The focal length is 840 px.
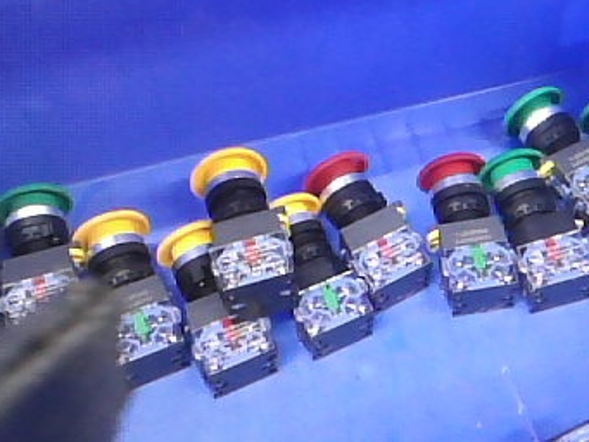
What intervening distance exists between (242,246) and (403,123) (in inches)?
5.93

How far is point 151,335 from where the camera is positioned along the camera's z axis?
40.4 centimetres

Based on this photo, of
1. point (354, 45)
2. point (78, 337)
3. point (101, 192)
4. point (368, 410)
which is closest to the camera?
point (78, 337)

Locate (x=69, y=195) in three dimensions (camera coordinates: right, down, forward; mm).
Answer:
(-116, -14, 453)

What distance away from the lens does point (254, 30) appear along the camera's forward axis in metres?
0.42

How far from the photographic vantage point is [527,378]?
40.3 cm

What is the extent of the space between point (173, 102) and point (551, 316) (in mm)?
223

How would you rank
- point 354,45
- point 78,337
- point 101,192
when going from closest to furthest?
point 78,337, point 354,45, point 101,192

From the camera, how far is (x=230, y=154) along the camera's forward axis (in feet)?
1.37

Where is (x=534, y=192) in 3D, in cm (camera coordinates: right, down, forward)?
(12.2, -1.4, 42.4)

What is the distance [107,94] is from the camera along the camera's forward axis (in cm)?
43.3

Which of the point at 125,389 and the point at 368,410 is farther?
the point at 368,410

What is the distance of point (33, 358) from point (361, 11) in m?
0.36

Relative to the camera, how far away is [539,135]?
1.465 feet

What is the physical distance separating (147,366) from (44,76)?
0.481ft

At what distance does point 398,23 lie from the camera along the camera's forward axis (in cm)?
43.8

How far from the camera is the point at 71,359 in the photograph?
0.09 meters

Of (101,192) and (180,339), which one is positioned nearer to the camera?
(180,339)

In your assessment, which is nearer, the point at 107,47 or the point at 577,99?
the point at 107,47

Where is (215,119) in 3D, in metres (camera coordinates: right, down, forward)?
(-0.044, -0.056, 0.467)

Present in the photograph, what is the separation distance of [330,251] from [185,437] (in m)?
0.11

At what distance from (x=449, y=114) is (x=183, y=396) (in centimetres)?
21.8

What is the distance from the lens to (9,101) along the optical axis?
42.4 cm
